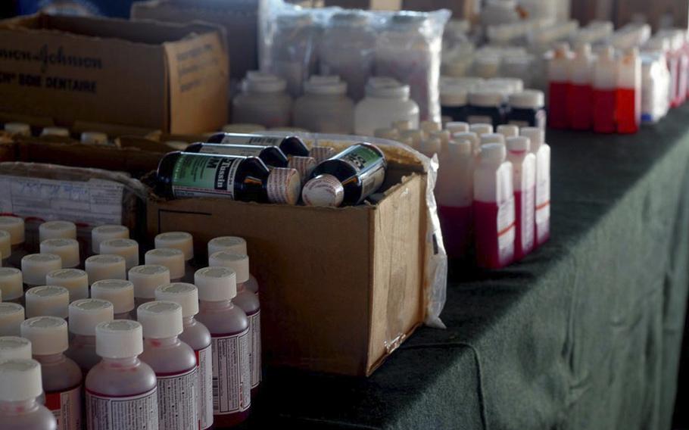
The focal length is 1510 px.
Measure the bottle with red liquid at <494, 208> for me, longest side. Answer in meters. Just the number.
0.13
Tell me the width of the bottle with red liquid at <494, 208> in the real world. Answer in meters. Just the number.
0.04
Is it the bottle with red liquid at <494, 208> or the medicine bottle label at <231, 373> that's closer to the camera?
medicine bottle label
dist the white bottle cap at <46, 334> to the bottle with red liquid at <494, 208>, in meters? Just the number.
0.62
